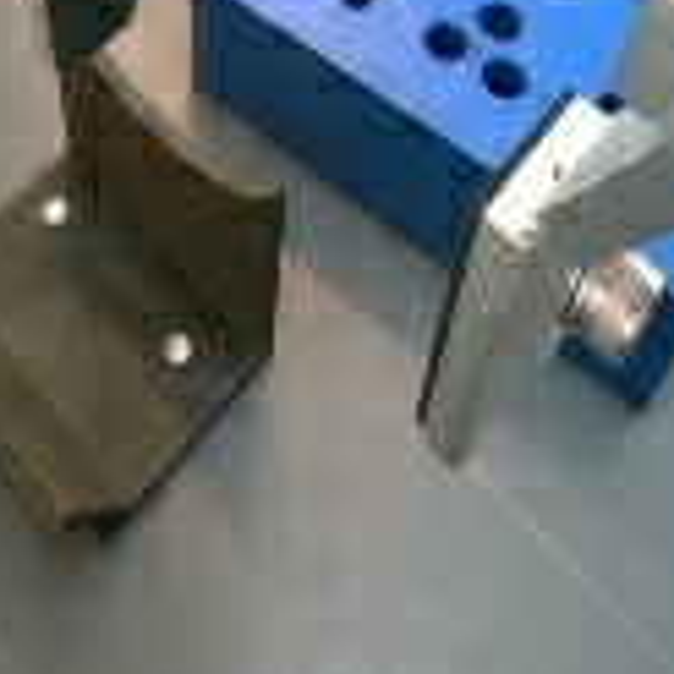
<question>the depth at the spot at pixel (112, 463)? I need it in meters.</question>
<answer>0.309 meters.</answer>
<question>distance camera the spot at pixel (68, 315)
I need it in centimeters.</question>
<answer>33.4 centimeters.</answer>
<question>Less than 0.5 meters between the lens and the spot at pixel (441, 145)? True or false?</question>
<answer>True.</answer>
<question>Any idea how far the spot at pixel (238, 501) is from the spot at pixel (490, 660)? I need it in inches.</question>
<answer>3.8 inches.</answer>
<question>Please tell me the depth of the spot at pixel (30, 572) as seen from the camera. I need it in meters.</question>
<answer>0.293 meters.</answer>
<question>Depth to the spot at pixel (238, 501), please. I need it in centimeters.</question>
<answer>31.6 centimeters.</answer>
